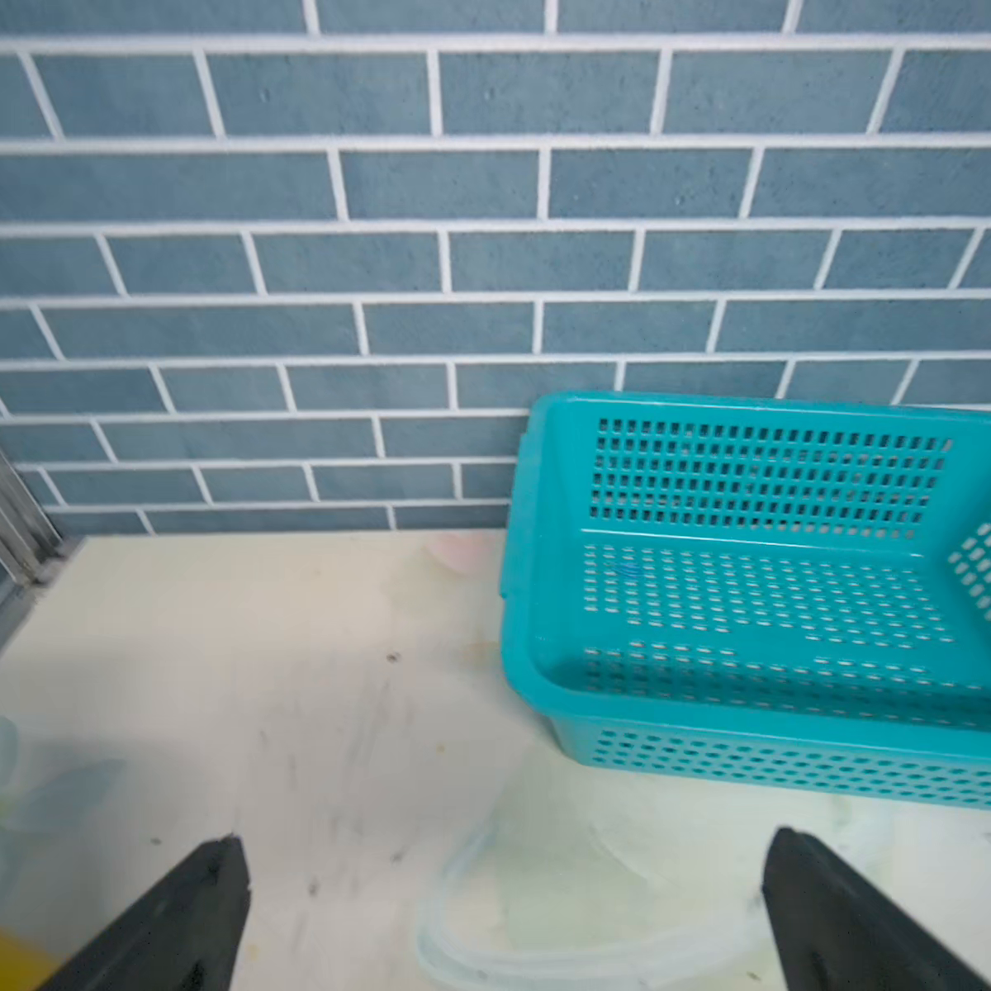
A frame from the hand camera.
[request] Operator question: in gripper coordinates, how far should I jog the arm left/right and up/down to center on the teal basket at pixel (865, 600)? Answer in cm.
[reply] You'd move 26.3 centimeters to the right and 13.9 centimeters down.
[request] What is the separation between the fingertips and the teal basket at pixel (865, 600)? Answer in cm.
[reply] Looks like 40.6 centimeters.
